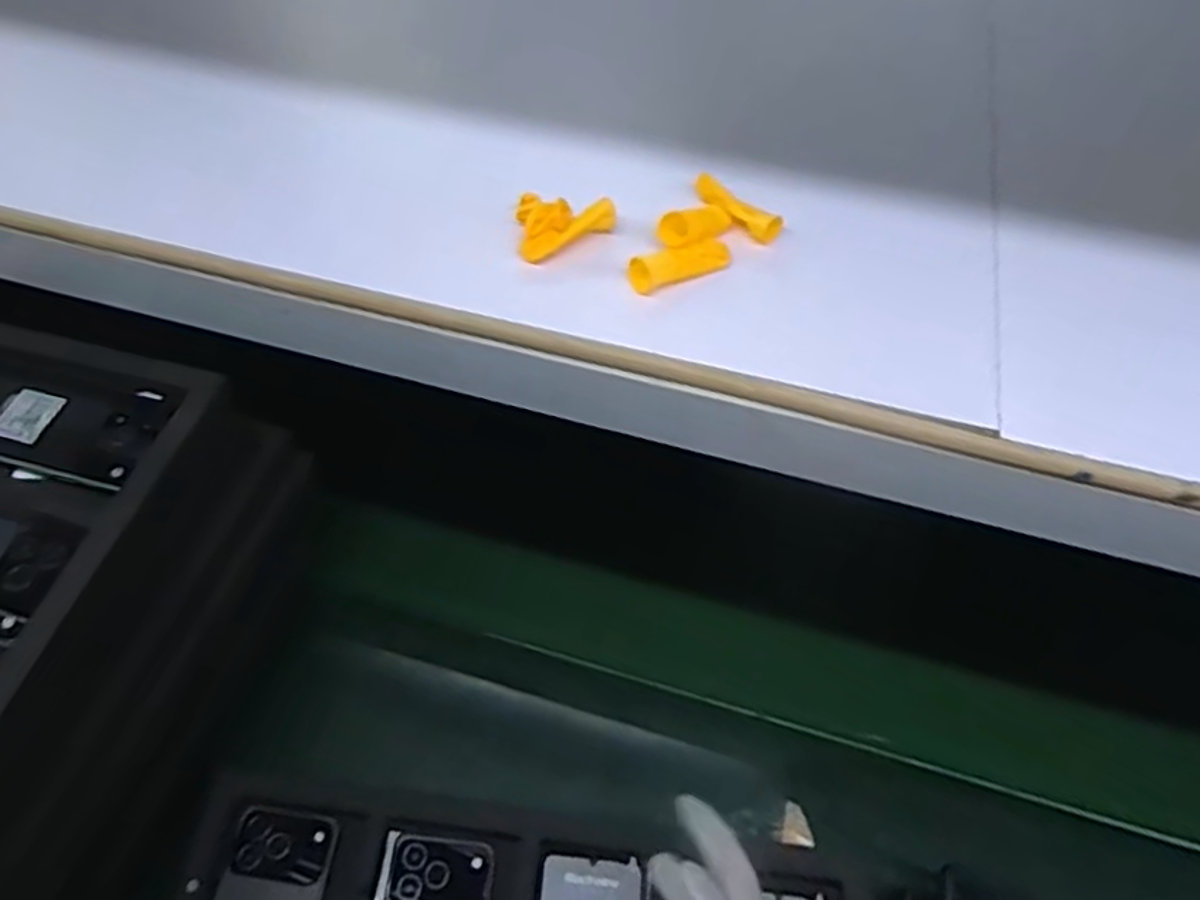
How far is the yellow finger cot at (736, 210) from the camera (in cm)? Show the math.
Edges: (694, 184), (778, 235)
Real size ≈ 5.7 cm
Size in pixels = √((778 − 694)² + (235 − 184)²) = 98 px
Focal length ≈ 860 px
Depth = focal length × real size ÷ size in pixels = 860 × 5.7 ÷ 98 = 50.0 cm
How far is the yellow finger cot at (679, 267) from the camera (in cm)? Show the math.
Edges: (628, 280), (728, 247)
Real size ≈ 5.8 cm
Size in pixels = √((728 − 628)² + (280 − 247)²) = 105 px
Depth = focal length × real size ÷ size in pixels = 860 × 5.8 ÷ 105 = 47.5 cm
